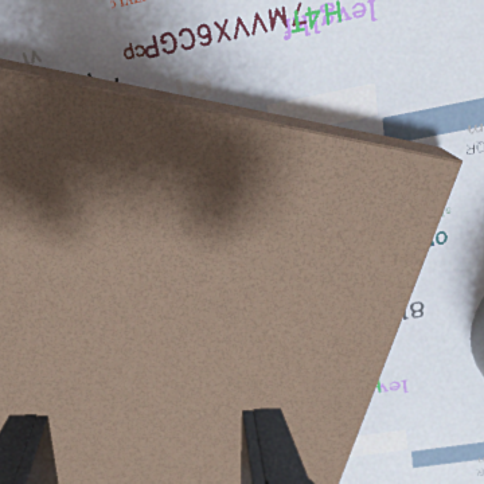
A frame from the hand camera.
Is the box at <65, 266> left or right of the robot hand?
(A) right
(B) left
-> (B)
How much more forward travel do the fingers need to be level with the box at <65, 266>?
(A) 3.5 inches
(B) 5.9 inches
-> (A)
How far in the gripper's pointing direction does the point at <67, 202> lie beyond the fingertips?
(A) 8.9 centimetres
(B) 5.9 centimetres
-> (A)
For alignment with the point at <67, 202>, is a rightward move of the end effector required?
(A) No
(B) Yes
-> (A)
